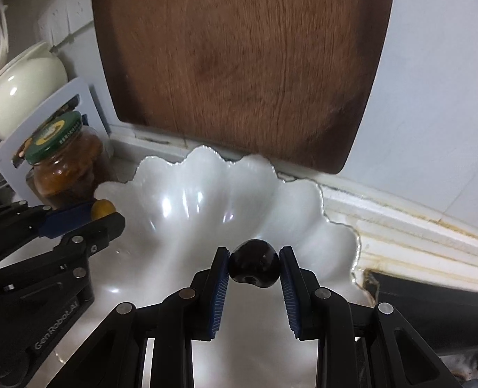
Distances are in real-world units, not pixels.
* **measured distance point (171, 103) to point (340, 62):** 15.0cm
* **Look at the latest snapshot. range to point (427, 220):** 18.1cm
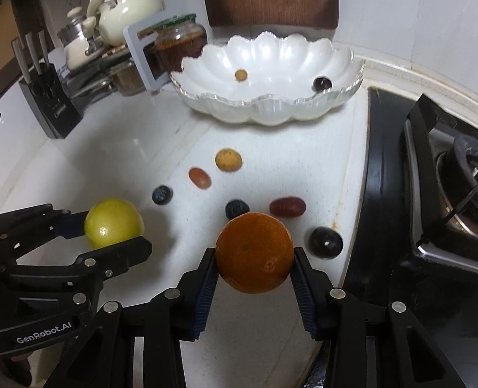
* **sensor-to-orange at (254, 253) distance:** 10.0cm
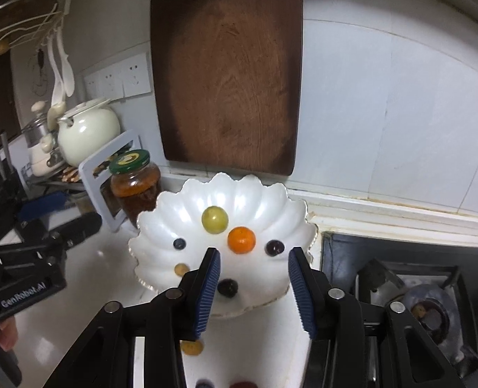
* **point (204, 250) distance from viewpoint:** 35.3cm
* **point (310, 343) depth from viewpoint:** 21.4cm
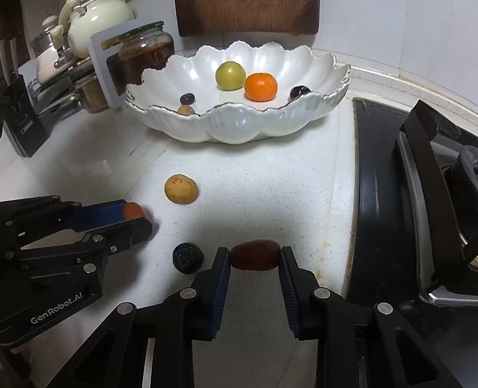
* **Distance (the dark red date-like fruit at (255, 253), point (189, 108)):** 19.8cm
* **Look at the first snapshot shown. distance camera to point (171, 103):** 18.4cm
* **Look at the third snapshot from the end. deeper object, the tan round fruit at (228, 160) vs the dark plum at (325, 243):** The tan round fruit
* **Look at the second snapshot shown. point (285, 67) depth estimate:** 34.8cm
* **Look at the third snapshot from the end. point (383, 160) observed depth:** 20.2cm
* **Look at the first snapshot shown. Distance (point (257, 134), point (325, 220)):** 9.5cm
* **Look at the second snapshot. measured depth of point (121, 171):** 27.3cm
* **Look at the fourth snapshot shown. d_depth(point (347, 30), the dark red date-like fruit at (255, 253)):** 12.7cm
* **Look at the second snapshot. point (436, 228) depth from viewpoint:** 11.0cm
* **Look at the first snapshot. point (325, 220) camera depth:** 18.0cm
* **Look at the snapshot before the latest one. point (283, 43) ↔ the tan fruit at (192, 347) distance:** 41.6cm
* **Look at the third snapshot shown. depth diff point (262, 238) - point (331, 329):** 30.4cm
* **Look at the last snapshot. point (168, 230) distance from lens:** 16.6cm
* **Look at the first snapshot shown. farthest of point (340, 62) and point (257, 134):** Point (257, 134)
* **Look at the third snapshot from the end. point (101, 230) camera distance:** 11.9cm
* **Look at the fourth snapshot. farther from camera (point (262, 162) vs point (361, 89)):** Point (361, 89)
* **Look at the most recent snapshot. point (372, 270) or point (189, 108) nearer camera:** Point (372, 270)
